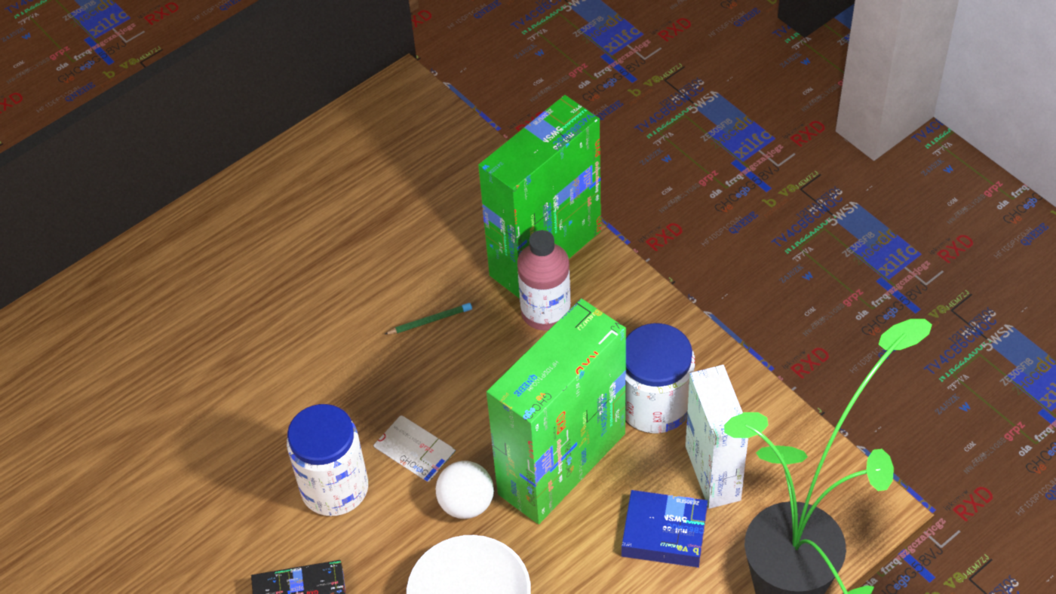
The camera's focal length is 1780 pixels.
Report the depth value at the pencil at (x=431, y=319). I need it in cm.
The pencil at (x=431, y=319) is at a depth of 223 cm.
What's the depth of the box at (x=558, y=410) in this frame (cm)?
The camera sees the box at (x=558, y=410) at a depth of 192 cm.
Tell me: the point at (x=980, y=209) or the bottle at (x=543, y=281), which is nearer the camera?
The nearer to the camera, of the point at (x=980, y=209) and the bottle at (x=543, y=281), is the bottle at (x=543, y=281).
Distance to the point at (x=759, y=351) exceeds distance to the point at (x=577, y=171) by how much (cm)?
The point at (x=759, y=351) is farther from the camera than the point at (x=577, y=171) by 101 cm.
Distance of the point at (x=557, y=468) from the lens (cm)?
The z-distance from the camera to the point at (x=557, y=468) is 201 cm.
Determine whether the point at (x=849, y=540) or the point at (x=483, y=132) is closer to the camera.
When the point at (x=849, y=540) and the point at (x=483, y=132) are compared by distance to the camera, the closer is the point at (x=849, y=540).
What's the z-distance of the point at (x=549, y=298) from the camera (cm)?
Measured from the camera, the point at (x=549, y=298) is 217 cm away.
